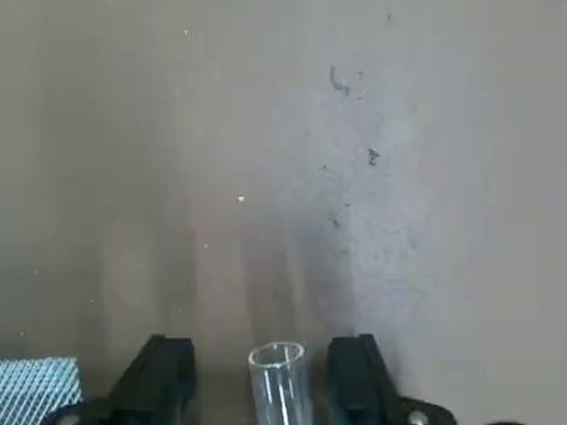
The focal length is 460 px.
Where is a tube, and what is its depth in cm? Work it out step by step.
Location: (277, 364)
Edge pixels: (258, 420), (310, 414)
Span in the image = √((310 − 258)² + (420 − 414)²) = 52 px
True span ≈ 2.1 cm
Depth = focal length × true span ÷ span in the image = 460 × 2.1 ÷ 52 = 18.6 cm
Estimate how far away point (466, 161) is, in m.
0.19
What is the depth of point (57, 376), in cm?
15.1
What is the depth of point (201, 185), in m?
0.19
